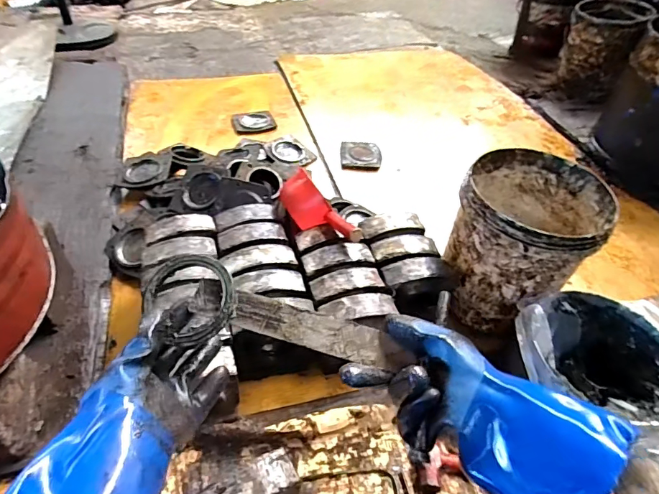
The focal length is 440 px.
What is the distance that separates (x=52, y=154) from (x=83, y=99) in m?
0.322

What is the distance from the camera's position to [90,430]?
31.8 cm

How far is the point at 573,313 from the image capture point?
895 millimetres

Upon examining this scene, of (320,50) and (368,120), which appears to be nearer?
(368,120)

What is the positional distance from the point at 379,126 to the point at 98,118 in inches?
38.09

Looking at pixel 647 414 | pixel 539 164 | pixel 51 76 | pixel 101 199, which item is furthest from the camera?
pixel 51 76

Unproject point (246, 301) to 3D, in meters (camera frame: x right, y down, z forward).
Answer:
(-0.078, 0.052, 0.419)

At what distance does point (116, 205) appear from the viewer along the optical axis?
1223 mm

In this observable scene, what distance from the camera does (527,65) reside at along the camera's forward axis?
6.329 ft

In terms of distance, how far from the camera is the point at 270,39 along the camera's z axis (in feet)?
6.982

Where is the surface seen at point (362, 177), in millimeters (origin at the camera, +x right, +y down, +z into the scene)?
(106, -222, 1410)

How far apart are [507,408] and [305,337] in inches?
7.04

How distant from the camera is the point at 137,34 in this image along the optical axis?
2070 mm

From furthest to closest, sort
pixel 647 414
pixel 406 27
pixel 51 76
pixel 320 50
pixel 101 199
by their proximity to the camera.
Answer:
pixel 406 27 → pixel 320 50 → pixel 51 76 → pixel 101 199 → pixel 647 414

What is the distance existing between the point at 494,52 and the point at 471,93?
490mm

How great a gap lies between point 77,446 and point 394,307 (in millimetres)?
637

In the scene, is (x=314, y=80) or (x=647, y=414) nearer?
(x=647, y=414)

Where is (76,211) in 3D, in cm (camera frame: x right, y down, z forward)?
(-67.2, -9.5, 116.9)

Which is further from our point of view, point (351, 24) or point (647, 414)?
point (351, 24)

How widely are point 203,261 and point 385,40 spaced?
6.624ft

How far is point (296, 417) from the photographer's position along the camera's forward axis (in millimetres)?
838

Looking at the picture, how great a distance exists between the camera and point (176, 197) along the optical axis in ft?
3.722

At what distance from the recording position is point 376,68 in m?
1.888
